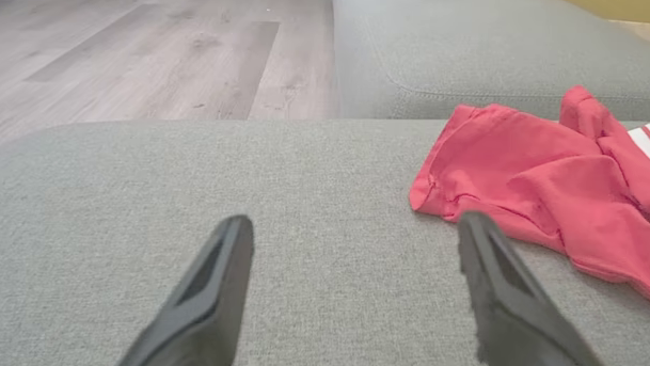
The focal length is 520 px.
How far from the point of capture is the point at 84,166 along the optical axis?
411mm

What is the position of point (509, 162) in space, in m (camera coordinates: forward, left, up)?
(0.358, -0.129, 0.014)

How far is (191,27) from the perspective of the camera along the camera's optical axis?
233.2 centimetres

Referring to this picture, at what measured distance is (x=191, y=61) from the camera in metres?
1.885

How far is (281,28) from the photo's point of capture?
235.2 centimetres

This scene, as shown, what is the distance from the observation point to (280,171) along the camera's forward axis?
39.7 centimetres

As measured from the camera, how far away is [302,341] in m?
0.251

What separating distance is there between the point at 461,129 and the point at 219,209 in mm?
173

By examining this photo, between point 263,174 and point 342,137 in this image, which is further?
point 342,137

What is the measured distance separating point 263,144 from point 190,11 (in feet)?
7.830

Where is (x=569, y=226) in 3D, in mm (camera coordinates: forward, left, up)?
(292, -141, -25)

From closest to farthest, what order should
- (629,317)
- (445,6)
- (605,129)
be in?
(629,317) → (605,129) → (445,6)

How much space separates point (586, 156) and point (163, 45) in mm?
1978

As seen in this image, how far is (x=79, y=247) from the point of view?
1.041ft

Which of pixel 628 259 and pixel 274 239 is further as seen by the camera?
pixel 274 239

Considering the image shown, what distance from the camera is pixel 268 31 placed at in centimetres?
231.0

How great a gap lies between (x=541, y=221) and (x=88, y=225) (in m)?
0.283

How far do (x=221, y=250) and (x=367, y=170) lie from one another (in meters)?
0.306

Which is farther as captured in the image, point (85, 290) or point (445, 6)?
point (445, 6)

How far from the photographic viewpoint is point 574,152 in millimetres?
362

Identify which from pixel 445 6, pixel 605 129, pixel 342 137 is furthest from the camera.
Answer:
pixel 445 6

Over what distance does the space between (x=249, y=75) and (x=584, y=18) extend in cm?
108.5

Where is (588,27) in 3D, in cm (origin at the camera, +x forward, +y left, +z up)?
(94.3, -49.3, 29.2)
